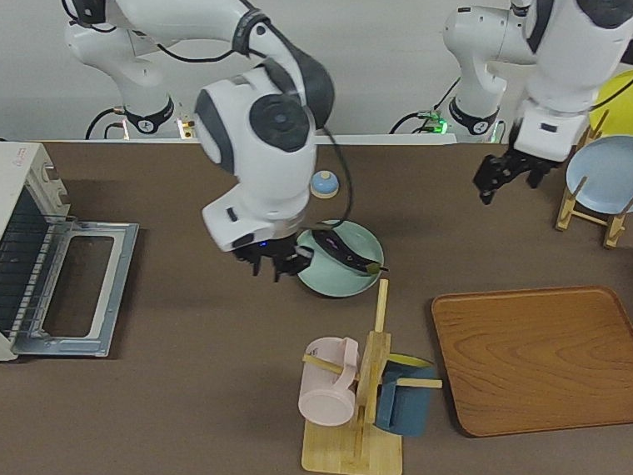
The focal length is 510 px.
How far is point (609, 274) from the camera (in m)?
1.043
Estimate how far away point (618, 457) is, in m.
0.837
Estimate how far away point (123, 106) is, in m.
1.280
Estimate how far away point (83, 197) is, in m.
1.134
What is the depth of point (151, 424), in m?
0.856
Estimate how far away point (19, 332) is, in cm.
90.2
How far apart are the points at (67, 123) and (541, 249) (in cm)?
172.2
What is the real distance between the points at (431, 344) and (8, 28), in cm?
161.3
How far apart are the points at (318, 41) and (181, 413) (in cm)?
130.3
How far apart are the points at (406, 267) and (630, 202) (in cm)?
49.2
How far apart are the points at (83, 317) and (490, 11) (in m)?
1.050
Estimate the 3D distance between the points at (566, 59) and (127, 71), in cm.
92.1
